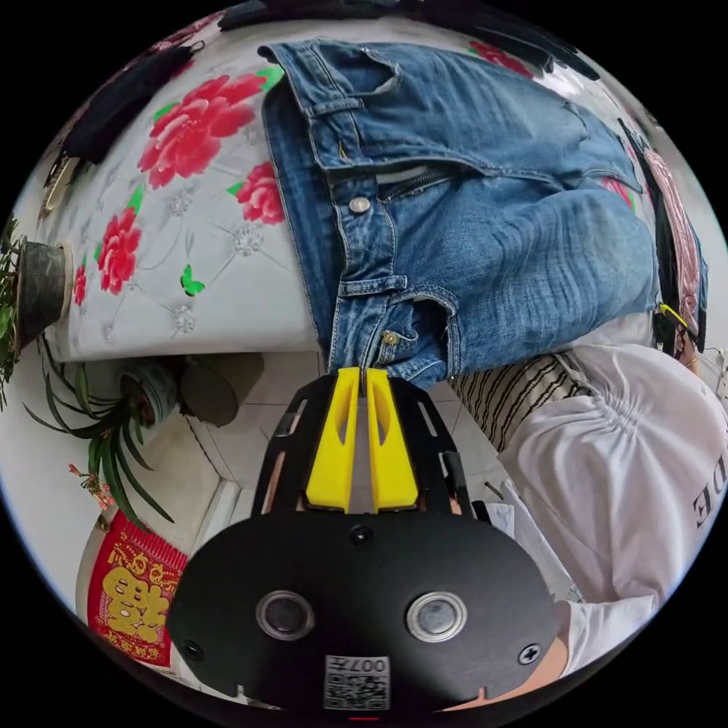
Looking at this photo, would you say the point at (427, 500) is nearer to the camera than the point at (187, 443)?
=> Yes.
What is the depth value of the point at (247, 305)? In m, please.
=> About 0.19 metres.
Any idea how far the point at (410, 472) is from the point at (247, 305)? In m, please.
=> About 0.21 metres.
i need the depth for the point at (293, 257)
In m, please.
=> About 0.18 metres.
